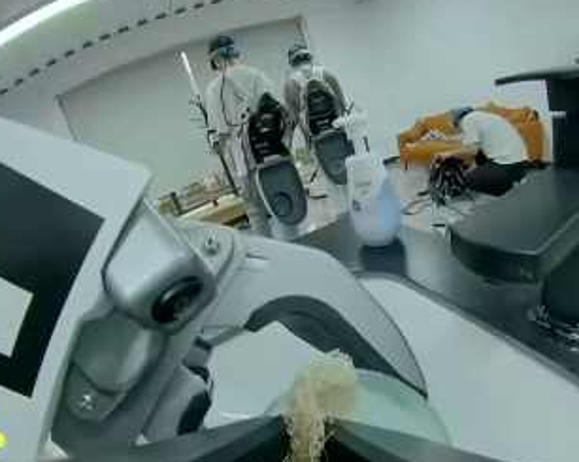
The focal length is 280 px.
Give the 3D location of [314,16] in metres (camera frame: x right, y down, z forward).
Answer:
(0.306, -3.159, 3.780)

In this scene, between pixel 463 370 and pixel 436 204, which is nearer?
pixel 463 370

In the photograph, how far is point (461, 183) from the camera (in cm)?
247.9

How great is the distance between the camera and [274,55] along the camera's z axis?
3910mm

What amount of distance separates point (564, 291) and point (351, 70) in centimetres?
468.0

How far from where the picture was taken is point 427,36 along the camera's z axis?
3.094 meters

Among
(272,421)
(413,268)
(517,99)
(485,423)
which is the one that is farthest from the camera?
(517,99)

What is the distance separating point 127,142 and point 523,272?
14.421ft

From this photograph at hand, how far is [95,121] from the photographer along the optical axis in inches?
135.89

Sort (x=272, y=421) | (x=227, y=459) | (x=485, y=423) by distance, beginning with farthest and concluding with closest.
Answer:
(x=485, y=423), (x=272, y=421), (x=227, y=459)

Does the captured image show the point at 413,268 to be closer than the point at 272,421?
No

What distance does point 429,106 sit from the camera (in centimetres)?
352.5

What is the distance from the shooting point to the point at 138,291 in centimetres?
6.7

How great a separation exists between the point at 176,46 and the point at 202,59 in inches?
15.51

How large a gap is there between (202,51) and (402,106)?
2895 mm

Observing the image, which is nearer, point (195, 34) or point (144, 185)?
point (144, 185)

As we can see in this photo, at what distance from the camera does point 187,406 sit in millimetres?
86

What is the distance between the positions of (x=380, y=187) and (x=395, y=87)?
4.368 meters

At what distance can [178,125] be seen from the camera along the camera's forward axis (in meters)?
3.770

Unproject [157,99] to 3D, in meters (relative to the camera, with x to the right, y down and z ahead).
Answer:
(-1.768, -1.811, 3.631)

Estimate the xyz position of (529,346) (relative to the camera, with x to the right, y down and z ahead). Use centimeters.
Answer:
(17.3, 7.7, 15.5)

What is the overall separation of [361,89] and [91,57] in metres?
3.728

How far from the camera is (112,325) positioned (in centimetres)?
7.4
